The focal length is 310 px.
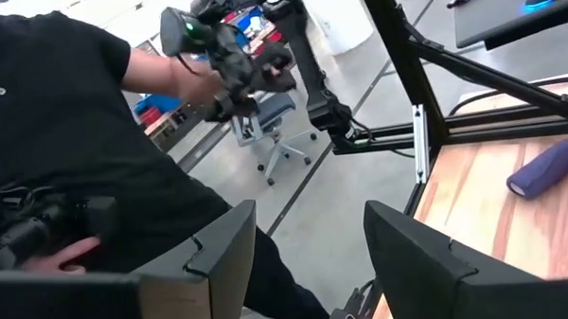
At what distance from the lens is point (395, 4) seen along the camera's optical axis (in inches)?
20.02

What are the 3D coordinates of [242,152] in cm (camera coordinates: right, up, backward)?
(-53.3, 8.6, -394.6)

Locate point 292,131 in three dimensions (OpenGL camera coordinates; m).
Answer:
(0.100, 0.322, -3.471)

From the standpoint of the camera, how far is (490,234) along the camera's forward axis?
1.443 feet

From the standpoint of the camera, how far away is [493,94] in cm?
65.4

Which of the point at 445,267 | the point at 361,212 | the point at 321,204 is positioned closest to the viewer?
the point at 445,267

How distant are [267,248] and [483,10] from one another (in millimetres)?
883

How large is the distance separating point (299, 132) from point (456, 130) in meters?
2.713

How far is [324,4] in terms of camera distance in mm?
4527

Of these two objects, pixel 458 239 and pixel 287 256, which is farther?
pixel 287 256

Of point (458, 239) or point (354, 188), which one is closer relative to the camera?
point (458, 239)

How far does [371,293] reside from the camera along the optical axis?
1.521 ft

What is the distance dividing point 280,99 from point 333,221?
1.316 m

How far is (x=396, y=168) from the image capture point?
6.958ft

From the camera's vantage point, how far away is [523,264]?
38.6cm

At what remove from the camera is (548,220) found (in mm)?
410

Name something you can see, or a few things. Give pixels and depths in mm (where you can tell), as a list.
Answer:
- dark-blue tube [546, 168]: 433 mm
- person [83, 149]

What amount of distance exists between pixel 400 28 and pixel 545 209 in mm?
349
